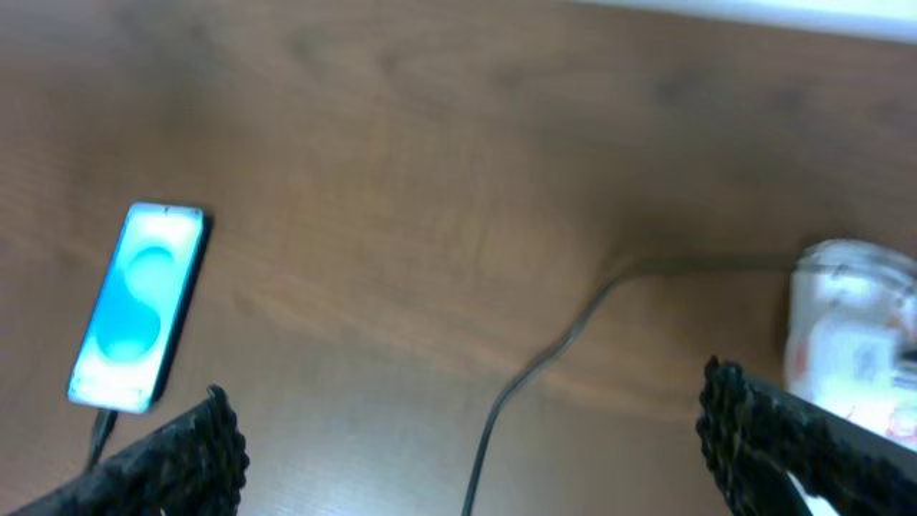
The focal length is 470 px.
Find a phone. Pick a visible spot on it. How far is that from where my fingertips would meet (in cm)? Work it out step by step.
Where the fingertips would meet: at (453, 426), depth ≈ 9.5 cm
Phone: at (125, 353), depth ≈ 35.3 cm
Forward = object depth - fingertip depth = 35.3 - 9.5 = 25.8 cm
Right of the fingertips ≈ -25.1 cm
Down from the fingertips ≈ 4.0 cm
Distance = sqrt(forward^2 + right^2 + down^2) = sqrt(25.8^2 + (-25.1)^2 + 4.0^2) = 36.2 cm
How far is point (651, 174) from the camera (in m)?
0.362
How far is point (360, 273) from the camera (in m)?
0.362
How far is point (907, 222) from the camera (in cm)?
33.2
